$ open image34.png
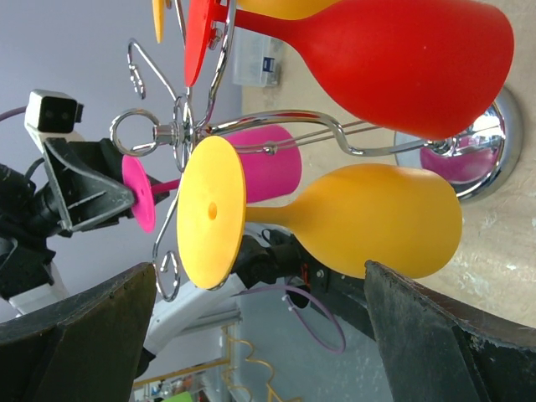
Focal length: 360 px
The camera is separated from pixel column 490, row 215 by 0.390 meters.
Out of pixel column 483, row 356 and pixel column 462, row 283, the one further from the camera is pixel column 462, row 283.
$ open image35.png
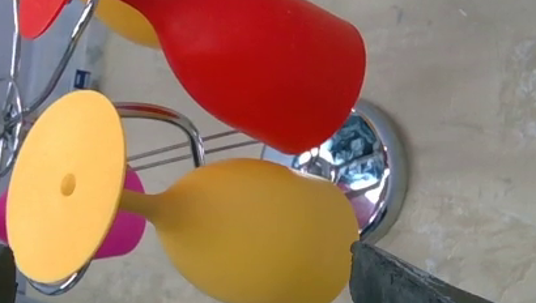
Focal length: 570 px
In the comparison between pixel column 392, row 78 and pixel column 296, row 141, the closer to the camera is pixel column 296, row 141.
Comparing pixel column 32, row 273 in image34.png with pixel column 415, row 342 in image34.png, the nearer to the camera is pixel column 415, row 342 in image34.png.
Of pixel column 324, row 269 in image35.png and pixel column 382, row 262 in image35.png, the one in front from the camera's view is pixel column 382, row 262 in image35.png.
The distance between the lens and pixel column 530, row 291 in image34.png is 0.362 meters.
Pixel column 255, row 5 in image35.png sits 0.276 meters from the camera.
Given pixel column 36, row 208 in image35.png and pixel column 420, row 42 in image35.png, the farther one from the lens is pixel column 420, row 42 in image35.png.
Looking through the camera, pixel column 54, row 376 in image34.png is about 0.074 meters away.
